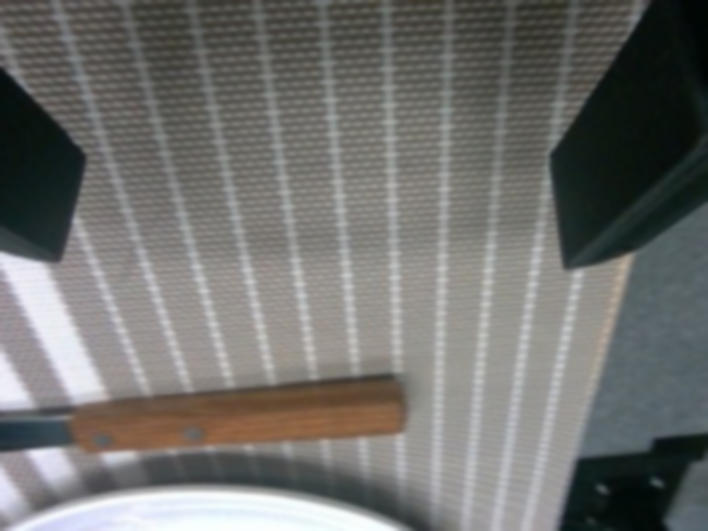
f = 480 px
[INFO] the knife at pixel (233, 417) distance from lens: 13.9 cm
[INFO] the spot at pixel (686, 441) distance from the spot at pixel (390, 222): 134.3 cm
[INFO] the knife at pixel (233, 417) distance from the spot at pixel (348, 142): 8.4 cm
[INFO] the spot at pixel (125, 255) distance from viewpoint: 12.3 cm
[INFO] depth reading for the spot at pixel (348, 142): 11.0 cm
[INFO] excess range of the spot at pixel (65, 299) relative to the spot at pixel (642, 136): 6.7 cm
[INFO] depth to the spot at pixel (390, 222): 12.1 cm
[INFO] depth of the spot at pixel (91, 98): 10.3 cm
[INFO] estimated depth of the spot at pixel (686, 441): 112.2 cm
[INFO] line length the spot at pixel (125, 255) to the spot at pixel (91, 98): 3.9 cm
